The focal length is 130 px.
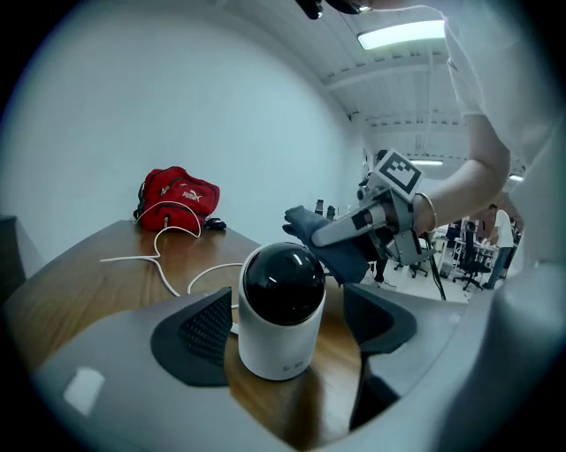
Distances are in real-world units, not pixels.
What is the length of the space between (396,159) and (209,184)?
785mm

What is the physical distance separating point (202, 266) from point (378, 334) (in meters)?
0.313

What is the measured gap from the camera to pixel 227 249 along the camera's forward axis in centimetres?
38.3

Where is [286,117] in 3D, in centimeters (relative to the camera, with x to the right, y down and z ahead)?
(0.6, -100.6, 106.2)

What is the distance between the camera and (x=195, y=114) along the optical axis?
57.9cm

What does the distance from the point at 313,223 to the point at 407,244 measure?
0.135 metres

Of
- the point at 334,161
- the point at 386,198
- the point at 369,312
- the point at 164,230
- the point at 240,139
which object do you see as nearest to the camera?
the point at 369,312

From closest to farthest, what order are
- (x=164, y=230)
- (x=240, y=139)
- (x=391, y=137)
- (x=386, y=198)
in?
(x=386, y=198), (x=164, y=230), (x=240, y=139), (x=391, y=137)

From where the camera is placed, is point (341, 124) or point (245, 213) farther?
point (341, 124)

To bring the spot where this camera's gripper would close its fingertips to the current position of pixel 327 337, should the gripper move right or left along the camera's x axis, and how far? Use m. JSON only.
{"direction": "right", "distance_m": 0.043}

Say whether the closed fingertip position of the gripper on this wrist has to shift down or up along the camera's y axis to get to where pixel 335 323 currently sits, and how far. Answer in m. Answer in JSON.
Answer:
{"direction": "down", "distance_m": 0.089}

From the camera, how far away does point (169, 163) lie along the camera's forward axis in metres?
0.566

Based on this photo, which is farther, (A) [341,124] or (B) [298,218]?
(A) [341,124]

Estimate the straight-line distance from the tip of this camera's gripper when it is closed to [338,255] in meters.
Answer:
0.088

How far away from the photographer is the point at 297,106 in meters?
1.120

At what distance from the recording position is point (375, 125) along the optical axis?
220.2 cm

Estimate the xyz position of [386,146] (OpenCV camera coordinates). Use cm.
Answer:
(274.7, -214.1, 287.2)

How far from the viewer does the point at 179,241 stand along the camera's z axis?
0.363 m

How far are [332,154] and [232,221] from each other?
160.1cm

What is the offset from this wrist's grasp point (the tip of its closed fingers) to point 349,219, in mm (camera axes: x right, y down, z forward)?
(75, -60, 54)

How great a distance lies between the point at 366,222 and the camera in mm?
157

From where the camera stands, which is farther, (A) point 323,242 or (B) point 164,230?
(B) point 164,230

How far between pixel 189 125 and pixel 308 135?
1.153 metres

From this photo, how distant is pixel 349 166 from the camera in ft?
6.945

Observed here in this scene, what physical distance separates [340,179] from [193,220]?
2019mm

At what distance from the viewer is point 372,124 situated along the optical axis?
219.6 cm

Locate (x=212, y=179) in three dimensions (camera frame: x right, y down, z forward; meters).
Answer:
(-0.466, -0.284, 0.761)
